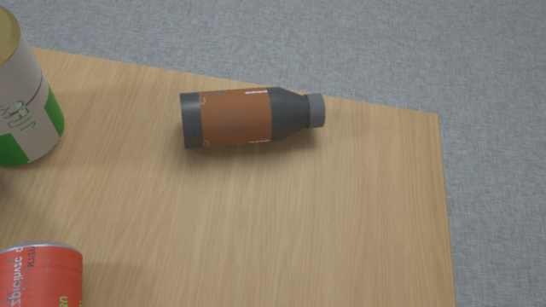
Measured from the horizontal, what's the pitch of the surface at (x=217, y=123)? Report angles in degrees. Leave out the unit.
44
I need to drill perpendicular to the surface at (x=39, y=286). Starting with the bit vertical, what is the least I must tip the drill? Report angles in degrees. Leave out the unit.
21
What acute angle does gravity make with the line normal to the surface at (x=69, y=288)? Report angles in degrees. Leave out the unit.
61
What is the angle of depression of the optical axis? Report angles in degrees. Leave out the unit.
58
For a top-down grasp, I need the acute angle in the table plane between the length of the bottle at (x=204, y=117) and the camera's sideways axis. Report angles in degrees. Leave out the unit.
10
